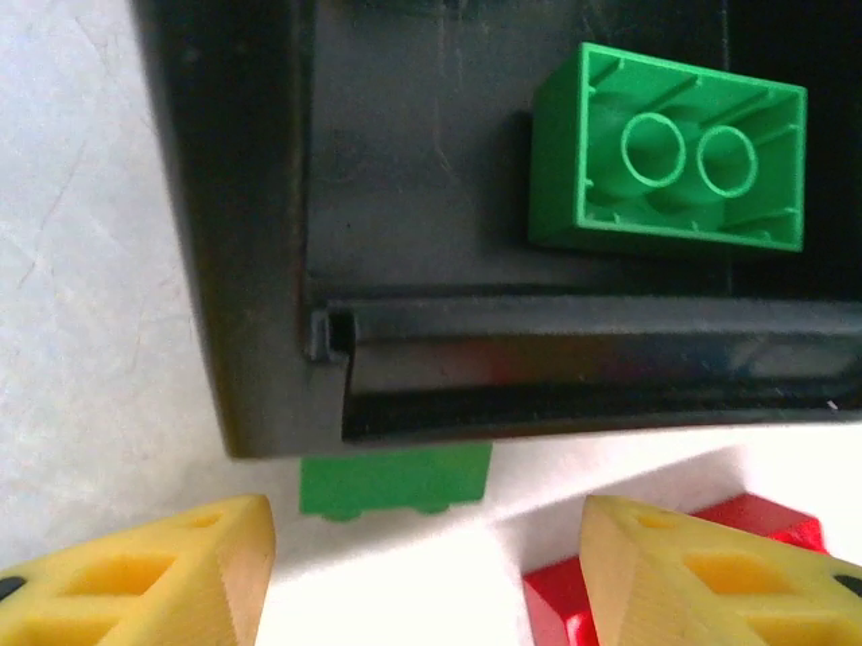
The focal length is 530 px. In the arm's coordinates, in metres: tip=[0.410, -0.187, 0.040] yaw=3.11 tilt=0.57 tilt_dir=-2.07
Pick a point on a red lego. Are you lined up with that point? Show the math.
Red lego: pixel (555, 591)
Spot straight below the gripper: (403, 498)
Offset right in the image: about 0.030 m
Offset up in the image: about -0.018 m
Image right, in the arm's axes = (cos(yaw), sin(yaw)) = (cos(3.11), sin(3.11)) = (-1.000, 0.032)
Image up, in the arm's axes = (-sin(yaw), cos(yaw)) = (-0.032, -1.000)
Move = offset right * image right + offset up * image up = 0.030 * (-1.000, 0.032) + (-0.018) * (-0.032, -1.000) = (-0.029, 0.019) m
New position = tip + move = (0.410, -0.187) + (-0.029, 0.019) = (0.381, -0.168) m
Distance to move = sqrt((-0.029)^2 + 0.019^2) = 0.035 m
Lined up (within 0.02 m)? 0.035 >= 0.02, so no
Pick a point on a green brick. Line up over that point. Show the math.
Green brick: pixel (663, 158)
Spot straight below the gripper: (403, 498)
Offset right in the image: about 0.045 m
Offset up in the image: about 0.066 m
Image right, in the arm's axes = (cos(yaw), sin(yaw)) = (cos(3.11), sin(3.11)) = (-1.000, 0.032)
Image up, in the arm's axes = (-sin(yaw), cos(yaw)) = (-0.032, -1.000)
Move = offset right * image right + offset up * image up = 0.045 * (-1.000, 0.032) + 0.066 * (-0.032, -1.000) = (-0.047, -0.065) m
New position = tip + move = (0.410, -0.187) + (-0.047, -0.065) = (0.363, -0.252) m
Distance to move = sqrt((-0.047)^2 + (-0.065)^2) = 0.080 m
Already lined up (within 0.02 m)? 0.080 >= 0.02, so no
